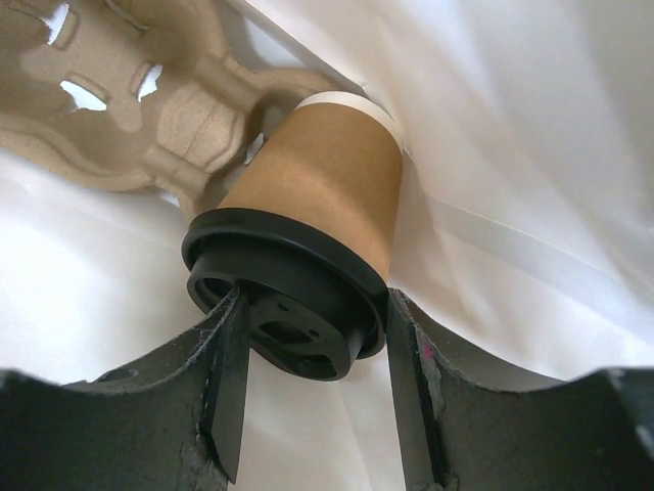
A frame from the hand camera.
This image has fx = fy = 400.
1. Quick one: depth of the surface at [413, 425]? Measure in millimeters.
86 mm.
2. what is distance of the surface at [335, 179] to the camera
Measure in millimeters.
167 mm.
3. Find the distance between the surface at [302, 307] and the camera. Measure in millimeters.
135 mm.
